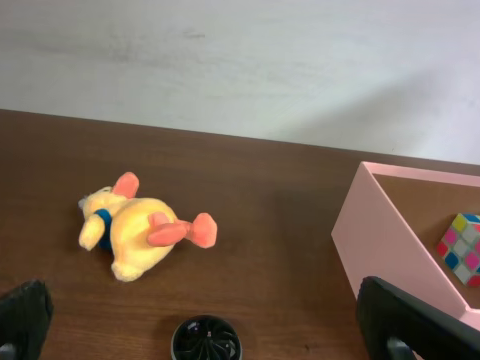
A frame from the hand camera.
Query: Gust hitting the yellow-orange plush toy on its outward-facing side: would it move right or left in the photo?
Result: Right.
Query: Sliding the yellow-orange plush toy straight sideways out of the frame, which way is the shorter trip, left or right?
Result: Left.
